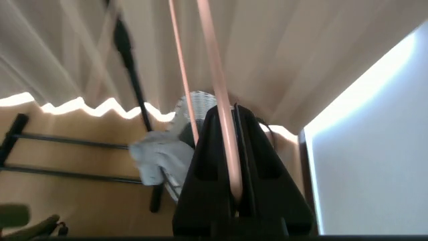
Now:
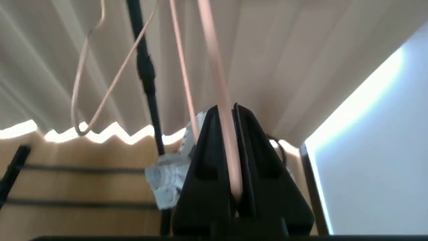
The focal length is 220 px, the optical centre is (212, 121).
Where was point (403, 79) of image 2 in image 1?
[411, 69]
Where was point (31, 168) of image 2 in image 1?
[28, 137]
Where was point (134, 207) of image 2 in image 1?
[126, 181]
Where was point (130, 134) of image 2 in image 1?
[126, 110]
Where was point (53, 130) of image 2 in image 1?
[49, 102]
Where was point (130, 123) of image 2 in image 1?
[126, 99]
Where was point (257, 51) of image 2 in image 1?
[257, 30]
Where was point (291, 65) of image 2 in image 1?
[293, 47]
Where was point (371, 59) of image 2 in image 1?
[379, 44]
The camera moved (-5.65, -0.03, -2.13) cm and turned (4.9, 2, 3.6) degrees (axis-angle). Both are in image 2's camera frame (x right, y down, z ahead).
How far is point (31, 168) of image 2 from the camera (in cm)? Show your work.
Same point in image 1: (28, 137)
Lens distortion: small
Without the rotation = (28, 137) rotated by (-4.9, -2, -3.6) degrees = (14, 169)
Disparity in x = 14 - 31 = -17 px
Pixels from centre = 14 - 212 = -198 px
Depth = (focal length * move right - pixels from centre * move ahead) / disparity = (220 * (-5.65) - (-198) * (-2.13)) / (-17) = (-1243 - 421.74) / (-17) = -1664.74 / (-17) = 97.9 cm
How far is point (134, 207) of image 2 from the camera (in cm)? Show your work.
Same point in image 1: (126, 181)
Lens distortion: small
Without the rotation = (126, 181) rotated by (-4.9, -2, -3.6) degrees = (119, 209)
Disparity in x = 119 - 134 = -15 px
Pixels from centre = 119 - 212 = -93 px
Depth = (focal length * move right - pixels from centre * move ahead) / disparity = (220 * (-5.65) - (-93) * (-2.13)) / (-15) = (-1243 - 198.09) / (-15) = -1441.09 / (-15) = 96.1 cm
